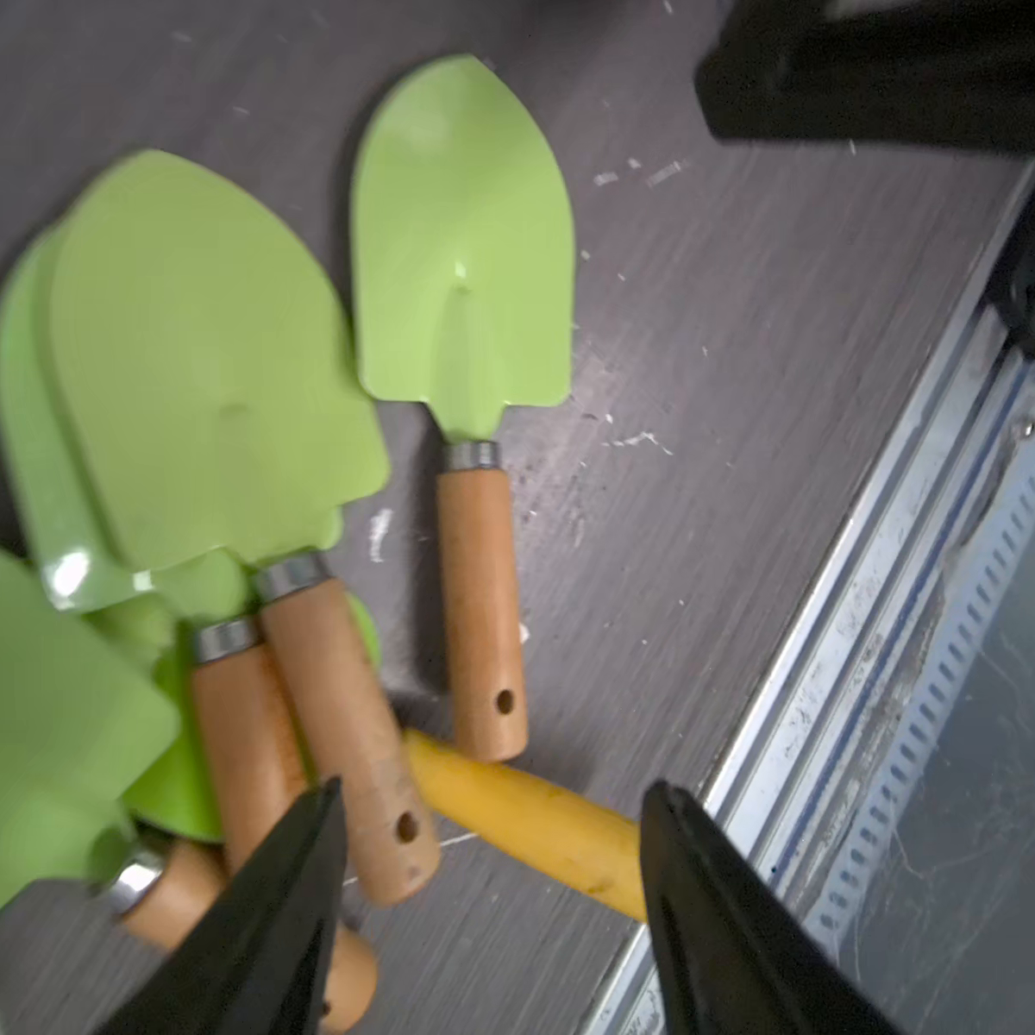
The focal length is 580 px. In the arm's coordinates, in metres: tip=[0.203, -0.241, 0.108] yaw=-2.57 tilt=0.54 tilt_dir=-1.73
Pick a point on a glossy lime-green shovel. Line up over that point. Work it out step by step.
Glossy lime-green shovel: at (464, 267)
Where the gripper would land: (389, 678)
Gap right in the picture ≈ 0.028 m
Gap up in the picture ≈ 0.110 m
Picture right, in the arm's axes = (cos(yaw), sin(yaw)) = (cos(-2.57), sin(-2.57)) = (-0.841, -0.541)
Picture up, in the arm's axes = (-sin(yaw), cos(yaw)) = (0.541, -0.841)
Move = gap right * picture right + gap up * picture up = 0.028 * (-0.841, -0.541) + 0.110 * (0.541, -0.841) = (0.036, -0.108) m
Target = tip + move = (0.203, -0.241) + (0.036, -0.108) = (0.239, -0.349) m
Distance to move = sqrt(0.036^2 + (-0.108)^2) = 0.114 m
Already lined up (within 0.02 m)? 0.114 >= 0.02, so no
